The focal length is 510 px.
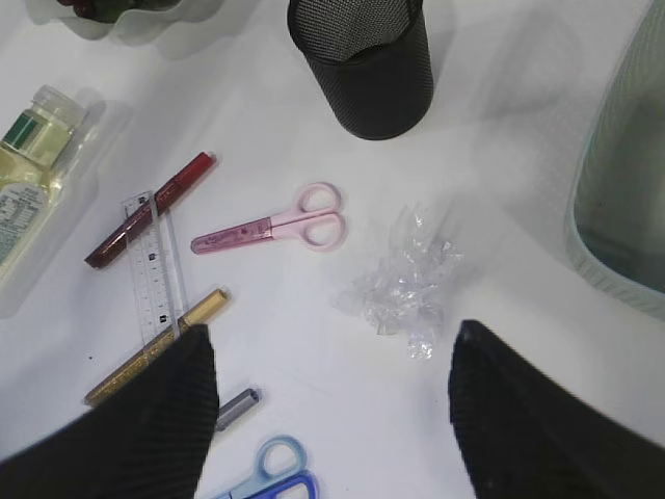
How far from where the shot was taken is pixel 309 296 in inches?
14.58

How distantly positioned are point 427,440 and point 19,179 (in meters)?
0.376

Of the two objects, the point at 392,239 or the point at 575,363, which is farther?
the point at 392,239

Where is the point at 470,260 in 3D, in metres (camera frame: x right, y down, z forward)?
(0.092, 0.021, 0.346)

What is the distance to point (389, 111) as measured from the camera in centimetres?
35.1

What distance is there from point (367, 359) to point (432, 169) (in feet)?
0.468

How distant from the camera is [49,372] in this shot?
0.413m

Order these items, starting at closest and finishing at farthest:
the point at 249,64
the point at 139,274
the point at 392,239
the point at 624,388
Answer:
the point at 624,388, the point at 392,239, the point at 139,274, the point at 249,64

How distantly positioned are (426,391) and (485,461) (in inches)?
9.50

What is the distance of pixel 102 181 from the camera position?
1.488ft

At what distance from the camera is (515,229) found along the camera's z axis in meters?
0.344

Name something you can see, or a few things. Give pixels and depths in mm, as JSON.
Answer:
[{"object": "crumpled plastic sheet", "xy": [400, 286], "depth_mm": 353}]

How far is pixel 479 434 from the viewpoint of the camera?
0.101 m

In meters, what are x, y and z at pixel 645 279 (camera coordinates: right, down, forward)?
(0.190, 0.030, 0.313)

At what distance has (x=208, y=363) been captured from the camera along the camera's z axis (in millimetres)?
111

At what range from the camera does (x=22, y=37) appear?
21.15 inches

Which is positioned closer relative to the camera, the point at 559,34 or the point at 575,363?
the point at 575,363

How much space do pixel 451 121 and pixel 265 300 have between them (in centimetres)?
19.2
